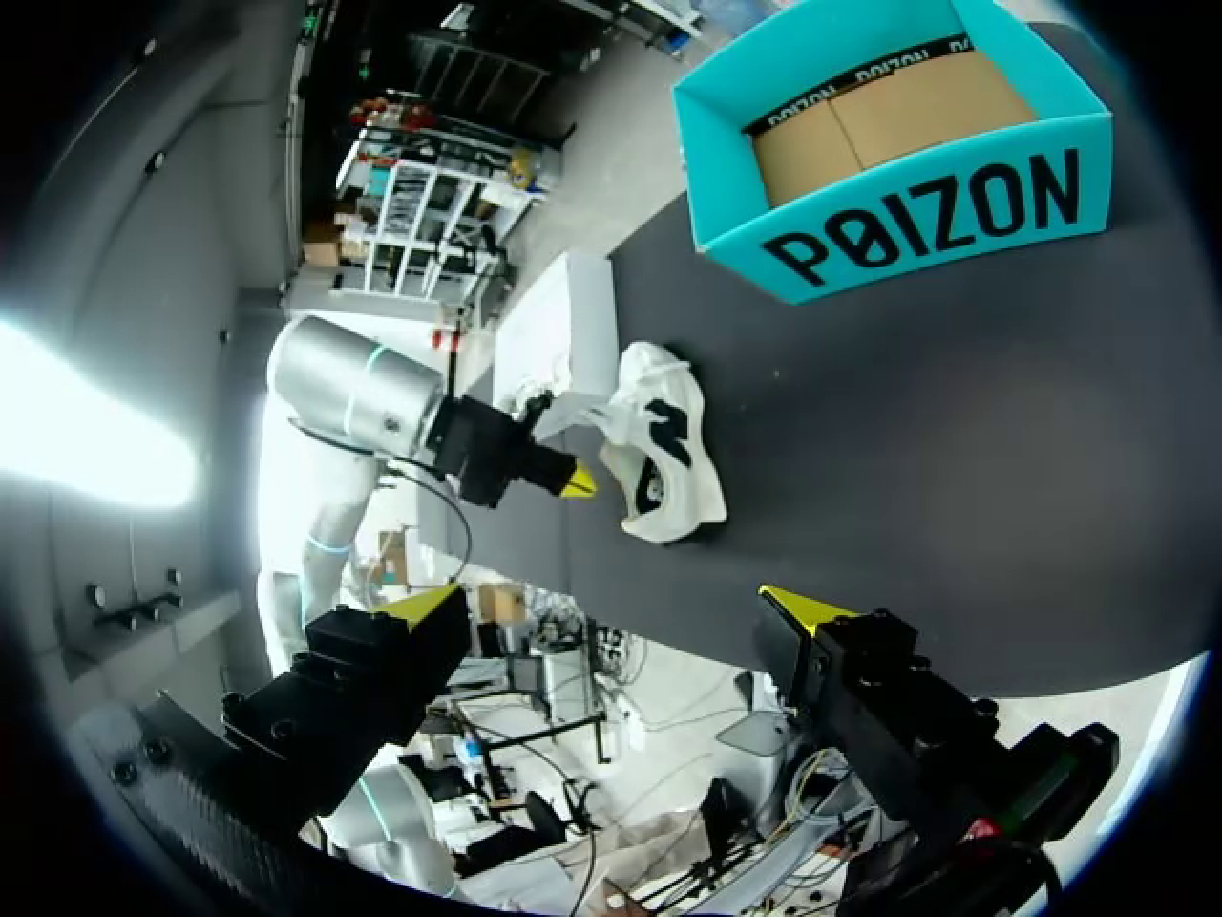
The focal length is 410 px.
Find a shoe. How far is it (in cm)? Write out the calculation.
Location: (652, 421)
Opposite edges: (600, 460), (702, 426)
Apparent size = sqrt((702 - 600)^2 + (460 - 426)^2) = 108 px
Physical size: about 13.7 cm
Distance from the camera = focal length * physical size / apparent size = 410 * 13.7 / 108 = 52.0 cm
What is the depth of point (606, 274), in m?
0.704
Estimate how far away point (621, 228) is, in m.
2.125
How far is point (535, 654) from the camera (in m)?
1.928
